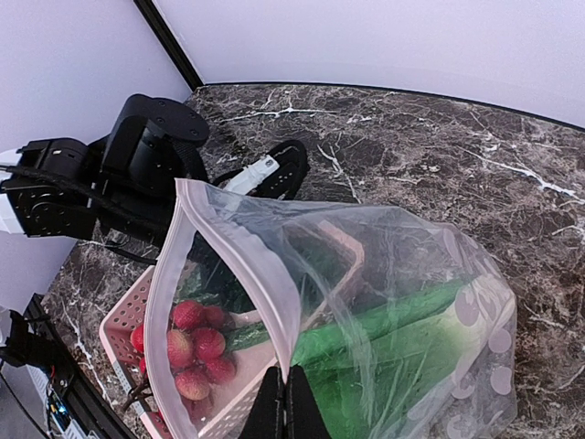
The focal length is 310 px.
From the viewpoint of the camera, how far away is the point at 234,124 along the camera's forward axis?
2.070 ft

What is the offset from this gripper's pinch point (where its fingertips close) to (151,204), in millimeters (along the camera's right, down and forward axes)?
(-108, -64, 145)

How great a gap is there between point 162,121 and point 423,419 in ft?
1.071

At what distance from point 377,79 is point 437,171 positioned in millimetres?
256

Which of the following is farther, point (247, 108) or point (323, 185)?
point (247, 108)

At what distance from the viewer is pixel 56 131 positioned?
0.560 m

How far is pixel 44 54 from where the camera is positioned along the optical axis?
0.477 metres

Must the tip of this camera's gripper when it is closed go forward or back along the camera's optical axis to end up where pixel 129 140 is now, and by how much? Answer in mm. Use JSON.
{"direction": "forward", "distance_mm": 105}

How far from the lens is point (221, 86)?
0.753m

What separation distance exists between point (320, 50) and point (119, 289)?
23.25 inches

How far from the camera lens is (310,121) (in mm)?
554

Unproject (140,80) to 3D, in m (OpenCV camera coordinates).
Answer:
(-0.377, -0.366, 0.707)

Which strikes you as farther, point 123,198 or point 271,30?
point 271,30

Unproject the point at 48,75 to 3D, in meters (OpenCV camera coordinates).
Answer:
(-0.518, -0.318, 0.504)

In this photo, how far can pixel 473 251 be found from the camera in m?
0.321

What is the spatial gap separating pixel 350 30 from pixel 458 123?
10.03 inches

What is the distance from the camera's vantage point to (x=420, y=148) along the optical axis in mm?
439

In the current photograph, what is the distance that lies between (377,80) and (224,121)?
0.334m

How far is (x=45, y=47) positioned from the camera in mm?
472

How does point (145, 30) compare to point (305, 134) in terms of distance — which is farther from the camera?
point (145, 30)

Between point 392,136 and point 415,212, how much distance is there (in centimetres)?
14.9

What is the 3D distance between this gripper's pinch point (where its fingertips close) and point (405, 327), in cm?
20.6

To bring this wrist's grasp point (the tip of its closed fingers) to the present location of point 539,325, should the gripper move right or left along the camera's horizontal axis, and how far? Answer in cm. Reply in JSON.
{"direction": "right", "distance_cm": 28.4}

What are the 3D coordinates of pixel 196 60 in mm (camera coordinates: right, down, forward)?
(-239, -437, 764)

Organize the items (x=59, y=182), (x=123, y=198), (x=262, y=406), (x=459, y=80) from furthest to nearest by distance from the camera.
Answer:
(x=459, y=80) > (x=123, y=198) > (x=59, y=182) > (x=262, y=406)

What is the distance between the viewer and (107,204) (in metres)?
0.211

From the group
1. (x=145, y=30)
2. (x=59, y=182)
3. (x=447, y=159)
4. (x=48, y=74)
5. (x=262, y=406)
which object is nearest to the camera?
(x=262, y=406)
